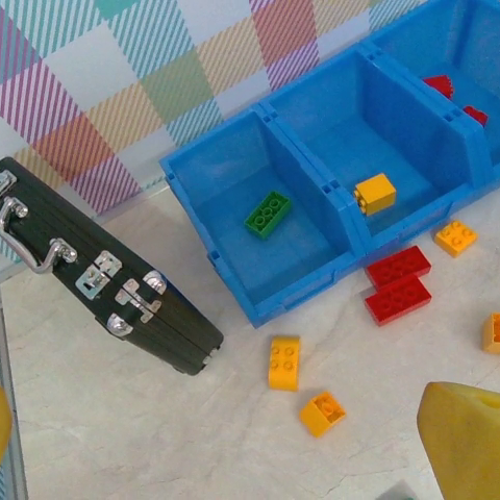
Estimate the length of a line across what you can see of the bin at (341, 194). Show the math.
True span ≈ 25.1 cm
Opposite edges: (330, 59), (430, 230)
Apparent span = √((430 − 330)² + (230 − 59)²) = 198 px
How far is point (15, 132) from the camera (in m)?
0.541
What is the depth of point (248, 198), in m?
0.605
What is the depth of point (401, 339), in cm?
46.0
